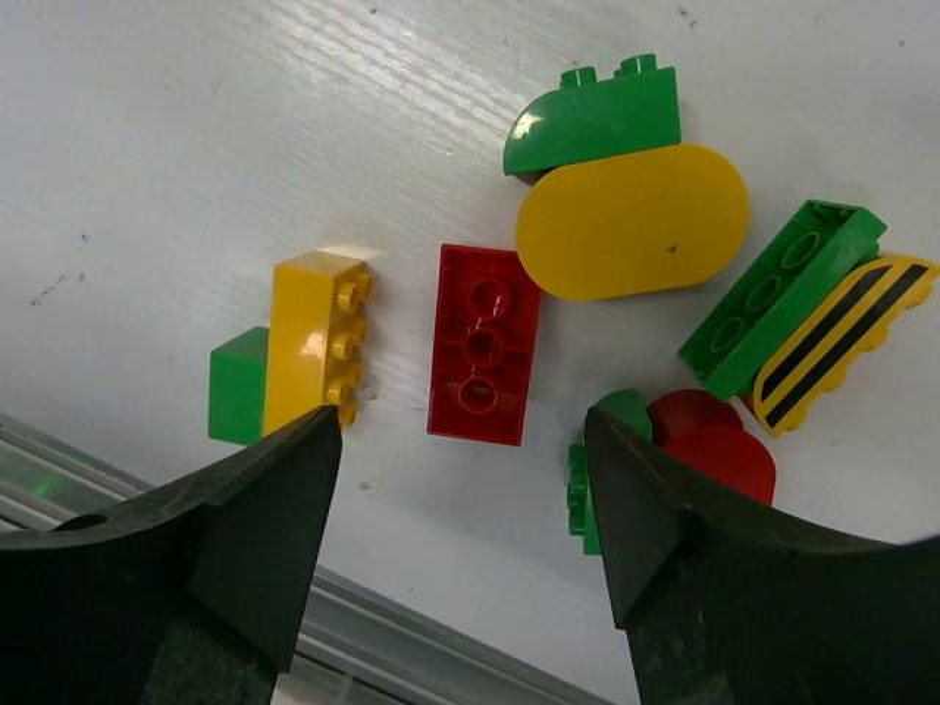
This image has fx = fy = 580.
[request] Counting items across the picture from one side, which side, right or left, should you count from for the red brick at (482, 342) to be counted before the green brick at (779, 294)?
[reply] Left.
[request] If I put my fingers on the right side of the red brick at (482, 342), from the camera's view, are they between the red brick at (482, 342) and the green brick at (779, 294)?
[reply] Yes.
